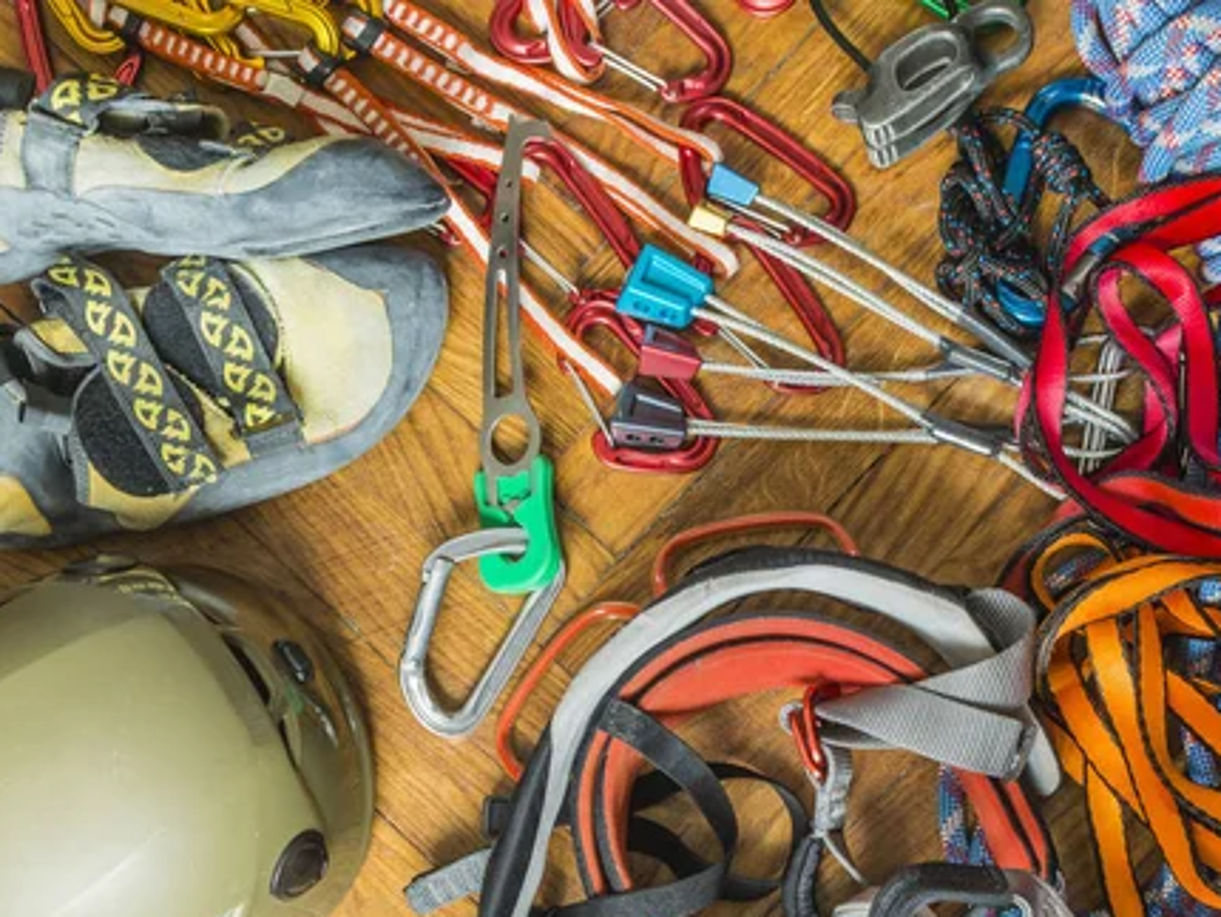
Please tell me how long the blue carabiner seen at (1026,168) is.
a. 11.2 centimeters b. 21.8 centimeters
a
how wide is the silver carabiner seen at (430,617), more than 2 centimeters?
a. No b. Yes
b
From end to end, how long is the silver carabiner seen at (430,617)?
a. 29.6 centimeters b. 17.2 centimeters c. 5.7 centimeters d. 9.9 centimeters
d
